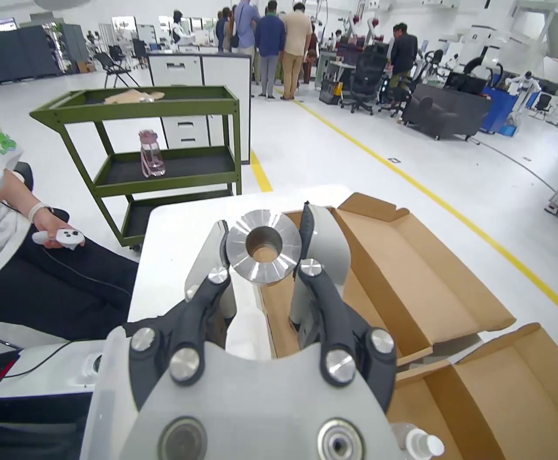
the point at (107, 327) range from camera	1.9 ft.
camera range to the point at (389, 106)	12.5 ft.
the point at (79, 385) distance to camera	1.5 ft.
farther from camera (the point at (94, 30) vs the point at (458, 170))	The point at (94, 30).
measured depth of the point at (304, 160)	7.1 ft.
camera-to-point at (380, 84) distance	12.0 ft.
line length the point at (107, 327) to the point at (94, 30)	22.3 ft.
